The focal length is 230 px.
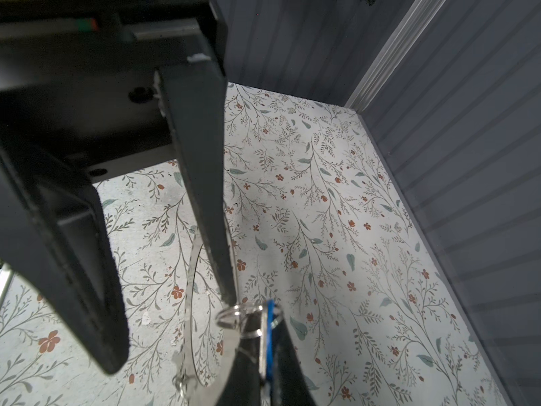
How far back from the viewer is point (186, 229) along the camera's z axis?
0.356 m

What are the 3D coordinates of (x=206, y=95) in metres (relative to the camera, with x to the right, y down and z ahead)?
(-0.021, -0.033, 0.075)

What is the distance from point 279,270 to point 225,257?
0.998 ft

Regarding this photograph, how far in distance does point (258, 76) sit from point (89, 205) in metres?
0.639

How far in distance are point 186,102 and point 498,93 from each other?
0.622 m

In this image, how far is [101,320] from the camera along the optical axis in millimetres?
69

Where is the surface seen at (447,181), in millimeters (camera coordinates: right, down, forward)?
(405, -46, 528)

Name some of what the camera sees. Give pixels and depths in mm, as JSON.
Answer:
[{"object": "blue tag", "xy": [269, 332], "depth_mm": 81}]

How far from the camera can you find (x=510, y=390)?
42.0 cm

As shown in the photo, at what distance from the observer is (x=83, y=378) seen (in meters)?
0.240

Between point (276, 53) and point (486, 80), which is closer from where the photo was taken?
point (486, 80)

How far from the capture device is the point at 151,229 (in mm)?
338

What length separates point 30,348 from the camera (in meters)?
0.237

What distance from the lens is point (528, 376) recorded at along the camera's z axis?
1.331 ft

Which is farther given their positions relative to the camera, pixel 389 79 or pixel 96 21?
pixel 389 79

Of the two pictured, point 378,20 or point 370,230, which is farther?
point 378,20

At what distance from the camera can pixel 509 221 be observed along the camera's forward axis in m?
0.429

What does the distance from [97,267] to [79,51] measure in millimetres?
71
